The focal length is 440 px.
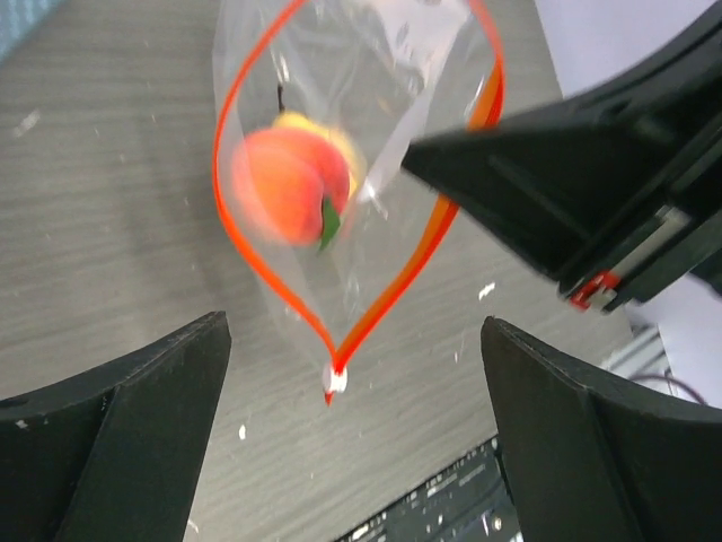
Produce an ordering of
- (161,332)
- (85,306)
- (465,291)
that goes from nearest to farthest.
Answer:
(85,306)
(161,332)
(465,291)

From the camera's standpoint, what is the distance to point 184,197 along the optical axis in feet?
1.154

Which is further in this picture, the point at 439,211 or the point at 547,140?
the point at 439,211

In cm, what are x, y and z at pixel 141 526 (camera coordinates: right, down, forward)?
(-4.5, 5.2, 9.0)

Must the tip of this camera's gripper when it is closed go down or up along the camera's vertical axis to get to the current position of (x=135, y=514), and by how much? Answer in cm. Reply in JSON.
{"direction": "down", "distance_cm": 3.1}

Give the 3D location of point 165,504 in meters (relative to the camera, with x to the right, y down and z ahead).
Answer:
(-0.045, 0.053, 0.100)

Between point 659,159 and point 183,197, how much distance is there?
318 millimetres

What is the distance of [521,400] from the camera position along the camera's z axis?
0.112 metres

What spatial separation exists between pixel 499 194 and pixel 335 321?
25.3cm

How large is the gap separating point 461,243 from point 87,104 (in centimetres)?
37.7

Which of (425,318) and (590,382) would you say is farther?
(425,318)

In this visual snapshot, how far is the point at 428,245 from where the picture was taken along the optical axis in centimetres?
20.9

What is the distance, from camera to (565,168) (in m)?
0.160

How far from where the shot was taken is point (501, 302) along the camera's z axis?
1.727 feet

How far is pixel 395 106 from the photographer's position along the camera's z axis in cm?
47.9

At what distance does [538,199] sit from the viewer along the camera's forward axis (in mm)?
168

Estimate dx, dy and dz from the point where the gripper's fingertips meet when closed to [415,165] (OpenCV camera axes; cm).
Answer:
(2.5, -6.2, 3.8)

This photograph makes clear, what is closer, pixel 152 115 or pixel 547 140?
pixel 547 140

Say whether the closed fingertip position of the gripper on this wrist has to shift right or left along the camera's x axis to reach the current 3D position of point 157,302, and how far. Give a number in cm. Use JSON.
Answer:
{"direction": "left", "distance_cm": 15.0}

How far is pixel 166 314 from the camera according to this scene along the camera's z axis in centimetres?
33.1

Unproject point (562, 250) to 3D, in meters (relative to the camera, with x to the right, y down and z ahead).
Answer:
(0.079, -0.009, 0.173)

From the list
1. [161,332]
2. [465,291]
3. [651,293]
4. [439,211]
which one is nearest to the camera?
[651,293]

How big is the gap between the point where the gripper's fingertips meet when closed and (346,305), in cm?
26.4

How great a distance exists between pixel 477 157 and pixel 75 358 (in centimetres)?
28.8

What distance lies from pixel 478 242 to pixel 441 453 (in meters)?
0.238

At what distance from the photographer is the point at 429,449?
438mm

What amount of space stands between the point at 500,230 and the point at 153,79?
1.033 feet
